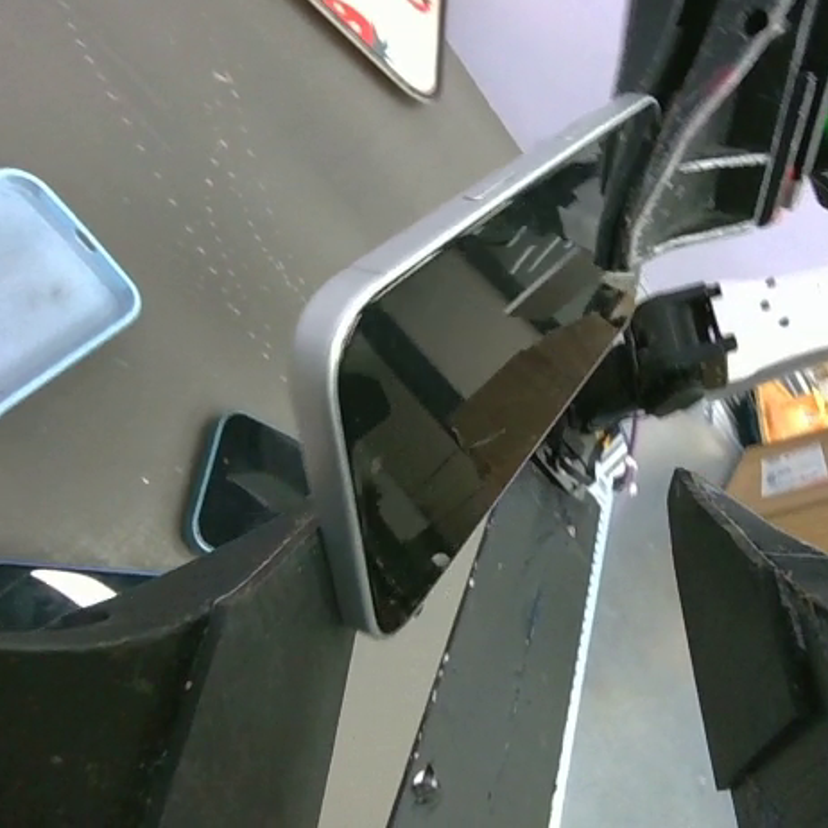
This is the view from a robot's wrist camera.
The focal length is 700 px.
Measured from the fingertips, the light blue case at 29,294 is 24.7 cm away.
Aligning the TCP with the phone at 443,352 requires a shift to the left.
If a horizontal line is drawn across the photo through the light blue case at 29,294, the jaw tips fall below it.
